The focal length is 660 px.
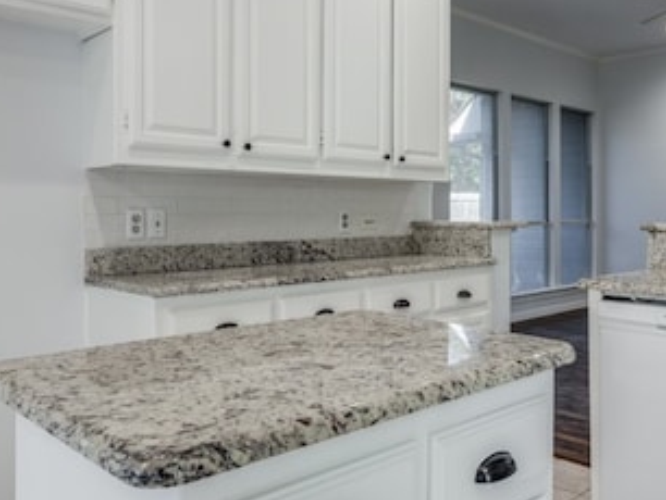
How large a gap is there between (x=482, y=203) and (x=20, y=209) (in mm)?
4423

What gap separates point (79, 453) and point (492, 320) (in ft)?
9.05

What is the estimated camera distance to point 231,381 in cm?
100

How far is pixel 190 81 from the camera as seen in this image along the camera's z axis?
2.55m

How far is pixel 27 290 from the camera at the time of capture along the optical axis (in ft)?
8.50

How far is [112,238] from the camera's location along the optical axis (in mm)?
2758

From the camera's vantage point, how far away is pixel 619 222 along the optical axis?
7111 millimetres

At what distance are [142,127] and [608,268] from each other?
623 cm

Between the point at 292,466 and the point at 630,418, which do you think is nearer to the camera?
the point at 292,466

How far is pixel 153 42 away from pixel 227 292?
3.01 ft

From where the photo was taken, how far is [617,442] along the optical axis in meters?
2.13

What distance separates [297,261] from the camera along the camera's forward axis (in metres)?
3.27

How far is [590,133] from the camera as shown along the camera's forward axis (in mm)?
7274

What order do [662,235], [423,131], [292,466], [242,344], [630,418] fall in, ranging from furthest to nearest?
[423,131]
[662,235]
[630,418]
[242,344]
[292,466]

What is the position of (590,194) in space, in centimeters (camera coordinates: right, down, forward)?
(300, -64, 729)

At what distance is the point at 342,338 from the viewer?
4.21 feet

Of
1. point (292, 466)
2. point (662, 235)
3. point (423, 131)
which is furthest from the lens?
point (423, 131)

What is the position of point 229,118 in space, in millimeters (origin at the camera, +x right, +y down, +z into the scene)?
(-377, -512, 2653)

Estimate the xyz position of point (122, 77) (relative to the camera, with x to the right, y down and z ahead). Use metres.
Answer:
(-0.70, -0.60, 2.44)

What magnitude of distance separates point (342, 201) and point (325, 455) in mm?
2664

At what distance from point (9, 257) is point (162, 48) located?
0.87 metres

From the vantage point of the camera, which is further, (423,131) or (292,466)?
(423,131)

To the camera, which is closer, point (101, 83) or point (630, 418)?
point (630, 418)
